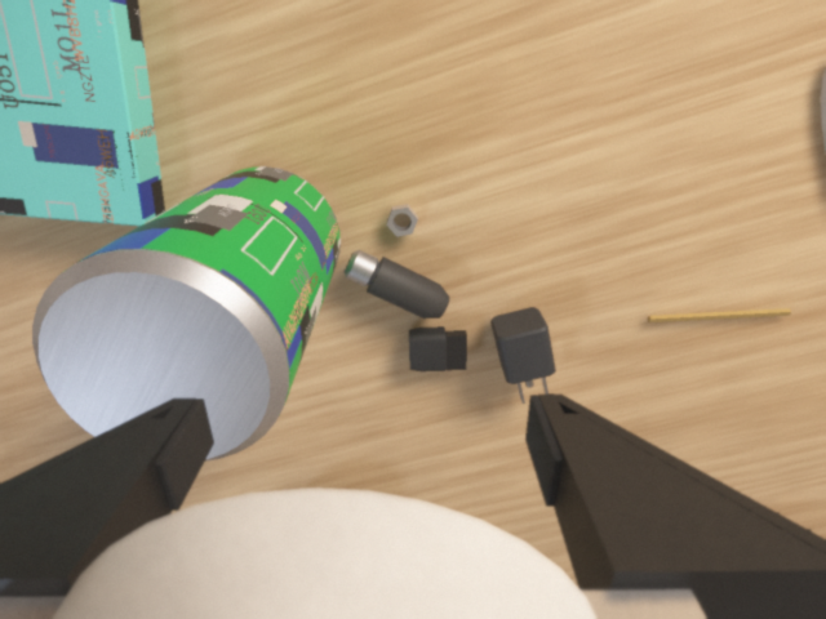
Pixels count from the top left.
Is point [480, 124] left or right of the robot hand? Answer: Right
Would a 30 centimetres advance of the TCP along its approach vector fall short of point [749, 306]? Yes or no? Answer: No
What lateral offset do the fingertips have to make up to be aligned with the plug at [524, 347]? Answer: Right by 6.4 centimetres
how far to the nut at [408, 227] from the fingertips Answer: 13.8 centimetres
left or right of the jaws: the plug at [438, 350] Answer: Right
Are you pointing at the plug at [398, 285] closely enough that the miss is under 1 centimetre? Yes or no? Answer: No
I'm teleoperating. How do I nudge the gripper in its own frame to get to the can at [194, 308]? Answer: Left by 4.3 centimetres, up by 1.7 centimetres, forward by 2.0 centimetres
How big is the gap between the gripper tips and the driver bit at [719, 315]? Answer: 22.4 centimetres
